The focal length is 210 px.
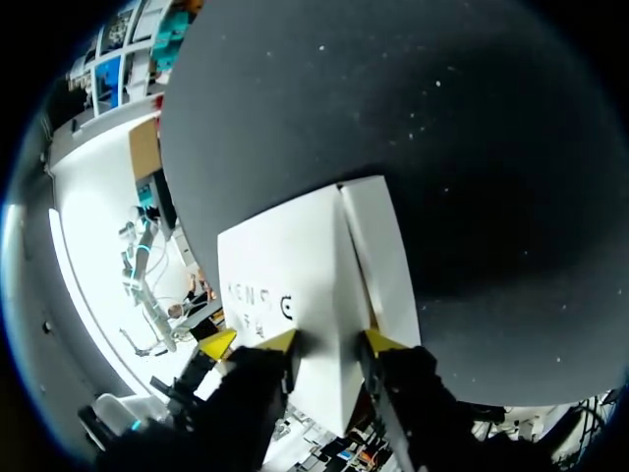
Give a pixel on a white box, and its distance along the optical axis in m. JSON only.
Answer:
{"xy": [295, 285], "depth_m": 0.113}

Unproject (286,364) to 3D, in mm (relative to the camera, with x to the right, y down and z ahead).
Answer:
(-17, 46, 74)

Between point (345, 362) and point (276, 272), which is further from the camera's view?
point (276, 272)

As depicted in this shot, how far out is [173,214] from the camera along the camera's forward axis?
983mm

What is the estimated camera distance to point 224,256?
212 mm

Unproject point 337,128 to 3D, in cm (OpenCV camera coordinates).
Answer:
(0.5, -7.8, 11.3)

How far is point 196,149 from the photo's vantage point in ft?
0.867

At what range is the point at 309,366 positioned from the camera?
0.109 m

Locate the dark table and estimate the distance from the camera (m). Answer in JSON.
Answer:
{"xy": [472, 148], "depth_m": 0.073}

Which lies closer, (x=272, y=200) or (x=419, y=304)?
(x=419, y=304)

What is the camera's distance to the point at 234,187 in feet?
0.740

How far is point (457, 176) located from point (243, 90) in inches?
7.91

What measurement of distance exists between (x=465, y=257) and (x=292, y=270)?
0.100m

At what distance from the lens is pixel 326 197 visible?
98 mm

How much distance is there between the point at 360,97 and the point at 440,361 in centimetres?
20.9

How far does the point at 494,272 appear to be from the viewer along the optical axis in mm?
90

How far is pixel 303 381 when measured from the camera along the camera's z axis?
114 millimetres

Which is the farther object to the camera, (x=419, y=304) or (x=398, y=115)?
(x=419, y=304)

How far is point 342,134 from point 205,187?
28.1 cm
